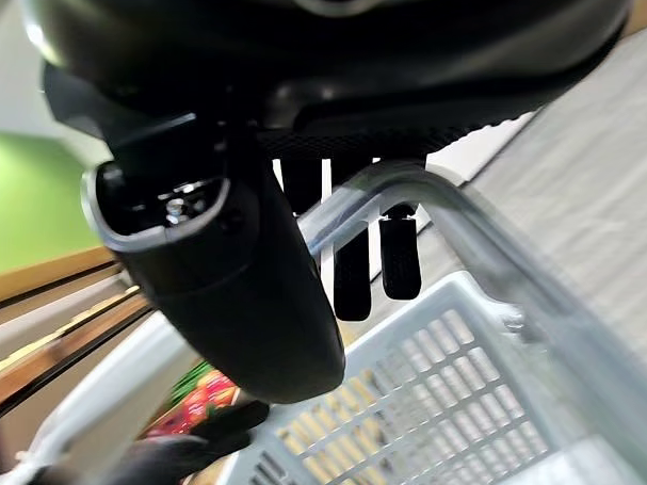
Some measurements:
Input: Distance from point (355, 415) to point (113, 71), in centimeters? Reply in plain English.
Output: The Euclidean distance from point (113, 71) to point (355, 415) measures 31.5 cm.
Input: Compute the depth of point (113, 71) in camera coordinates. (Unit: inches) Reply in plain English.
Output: The z-distance from the camera to point (113, 71) is 2.0 in.
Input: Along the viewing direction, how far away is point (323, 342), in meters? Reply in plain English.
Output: In camera coordinates, point (323, 342) has a depth of 0.076 m.
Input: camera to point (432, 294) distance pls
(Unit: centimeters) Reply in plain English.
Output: The depth of point (432, 294) is 28.5 cm.
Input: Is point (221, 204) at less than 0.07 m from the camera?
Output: Yes.
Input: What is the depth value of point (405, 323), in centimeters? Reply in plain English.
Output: The depth of point (405, 323) is 28.8 cm.
